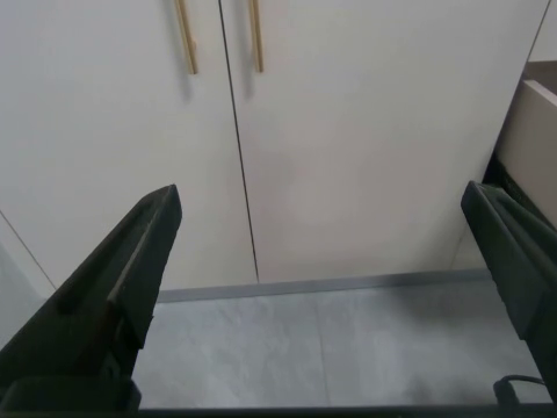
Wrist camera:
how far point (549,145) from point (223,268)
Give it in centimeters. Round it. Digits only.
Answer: 61
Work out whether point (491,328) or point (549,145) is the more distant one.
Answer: point (491,328)
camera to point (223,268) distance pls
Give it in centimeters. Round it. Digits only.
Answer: 78
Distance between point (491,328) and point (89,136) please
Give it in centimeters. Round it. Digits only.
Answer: 90
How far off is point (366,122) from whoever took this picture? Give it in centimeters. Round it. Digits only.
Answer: 56
